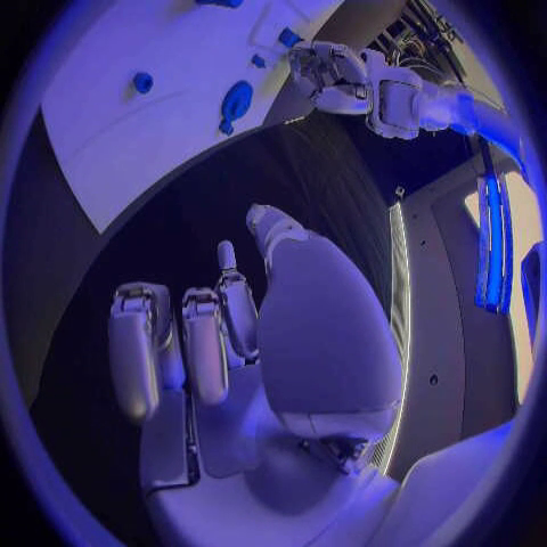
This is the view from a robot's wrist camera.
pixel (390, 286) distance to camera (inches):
55
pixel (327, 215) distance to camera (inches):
40
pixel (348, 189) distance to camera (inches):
51
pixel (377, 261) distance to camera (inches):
52
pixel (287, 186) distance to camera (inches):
33
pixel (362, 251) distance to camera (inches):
47
